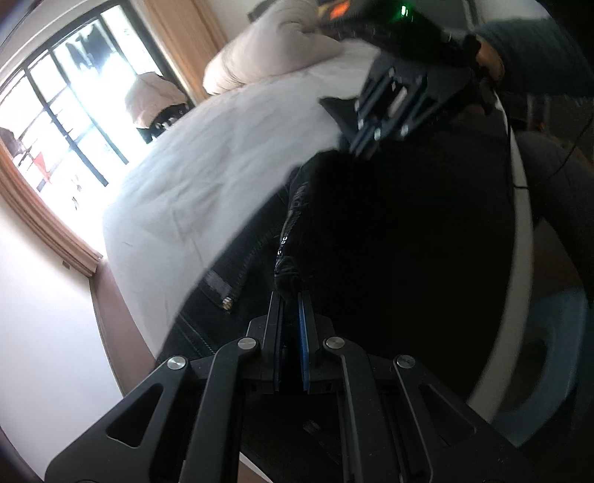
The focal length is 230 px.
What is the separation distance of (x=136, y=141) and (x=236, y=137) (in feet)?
10.039

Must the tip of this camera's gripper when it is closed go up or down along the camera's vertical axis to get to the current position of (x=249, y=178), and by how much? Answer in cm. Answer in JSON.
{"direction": "up", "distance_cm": 16.6}

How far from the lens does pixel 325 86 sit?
703mm

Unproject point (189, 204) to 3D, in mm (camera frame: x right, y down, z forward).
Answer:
(-233, -87, 483)

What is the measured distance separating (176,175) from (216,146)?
15.5cm

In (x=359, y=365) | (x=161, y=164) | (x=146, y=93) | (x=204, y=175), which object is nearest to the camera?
(x=359, y=365)

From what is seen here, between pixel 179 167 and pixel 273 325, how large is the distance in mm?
752

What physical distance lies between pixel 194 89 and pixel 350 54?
235.3cm

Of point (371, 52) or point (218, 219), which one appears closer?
point (218, 219)

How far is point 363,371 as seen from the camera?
0.062 metres

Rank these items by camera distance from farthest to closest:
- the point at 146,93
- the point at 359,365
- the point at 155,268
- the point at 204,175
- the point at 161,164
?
the point at 146,93 > the point at 161,164 > the point at 204,175 > the point at 155,268 > the point at 359,365

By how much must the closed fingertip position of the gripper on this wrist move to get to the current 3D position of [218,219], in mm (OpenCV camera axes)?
(-136, -79, 277)

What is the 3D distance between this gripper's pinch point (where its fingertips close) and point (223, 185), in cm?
40.7

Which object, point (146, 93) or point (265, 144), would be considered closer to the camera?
point (265, 144)

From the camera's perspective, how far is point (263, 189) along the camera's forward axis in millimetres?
411

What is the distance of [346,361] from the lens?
0.222ft

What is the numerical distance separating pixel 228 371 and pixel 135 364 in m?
1.943

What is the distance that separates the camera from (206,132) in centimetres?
81.7

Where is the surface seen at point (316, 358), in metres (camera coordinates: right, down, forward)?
(0.008, 0.040, 0.073)

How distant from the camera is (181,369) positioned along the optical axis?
0.061 meters

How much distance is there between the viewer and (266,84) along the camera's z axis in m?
1.042

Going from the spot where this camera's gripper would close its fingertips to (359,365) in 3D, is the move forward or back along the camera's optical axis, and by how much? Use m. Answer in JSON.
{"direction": "back", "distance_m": 0.065}

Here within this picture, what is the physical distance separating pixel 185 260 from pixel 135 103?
8.335 feet

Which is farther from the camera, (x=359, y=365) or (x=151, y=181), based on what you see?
(x=151, y=181)

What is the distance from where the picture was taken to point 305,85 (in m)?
0.789

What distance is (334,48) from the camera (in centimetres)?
99.1

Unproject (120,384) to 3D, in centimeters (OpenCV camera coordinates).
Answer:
(-141.1, 115.7, 121.0)
